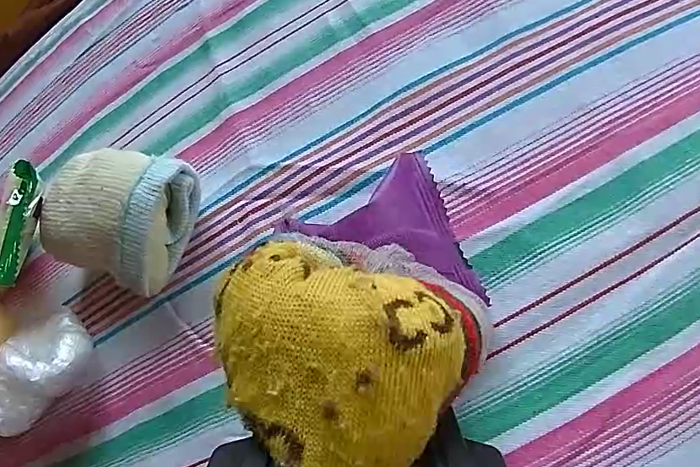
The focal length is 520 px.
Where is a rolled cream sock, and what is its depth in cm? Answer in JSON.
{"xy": [122, 218], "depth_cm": 18.9}
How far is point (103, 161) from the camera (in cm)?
20.1
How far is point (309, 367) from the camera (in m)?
0.086
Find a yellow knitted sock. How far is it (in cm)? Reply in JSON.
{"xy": [342, 366], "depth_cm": 8.5}
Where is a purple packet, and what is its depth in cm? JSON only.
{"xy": [414, 214], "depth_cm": 15.7}
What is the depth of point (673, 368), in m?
0.137
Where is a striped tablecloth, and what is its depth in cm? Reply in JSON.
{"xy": [663, 53], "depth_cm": 17.0}
